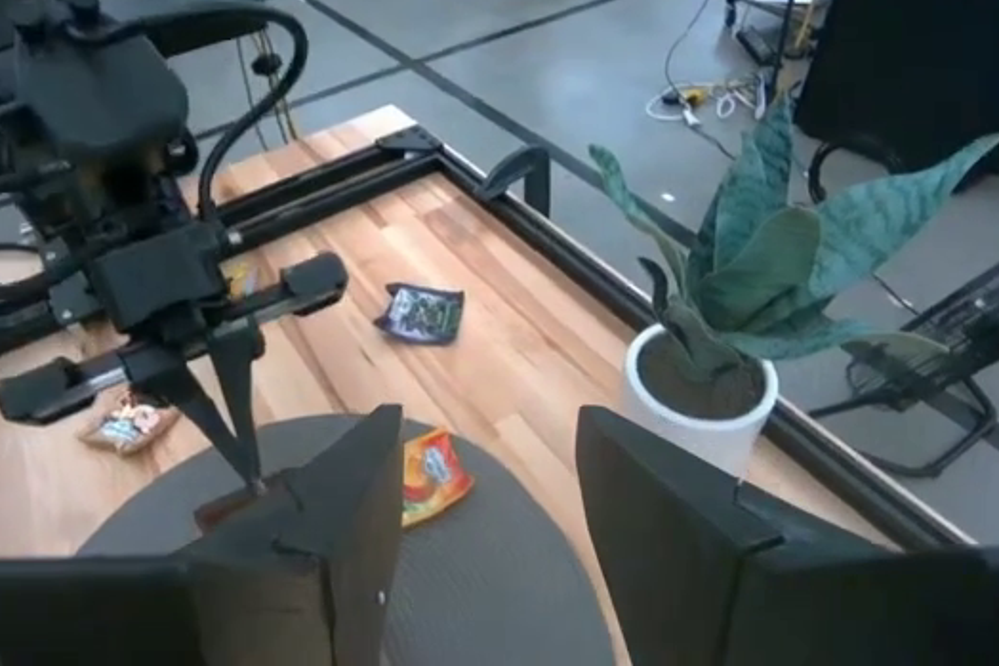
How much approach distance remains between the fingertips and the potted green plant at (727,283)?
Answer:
22.3cm.
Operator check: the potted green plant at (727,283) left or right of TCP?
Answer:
Right.
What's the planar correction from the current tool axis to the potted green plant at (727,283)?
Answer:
Right 14.4cm and down 3.9cm.
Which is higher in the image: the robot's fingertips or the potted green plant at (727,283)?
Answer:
The potted green plant at (727,283).
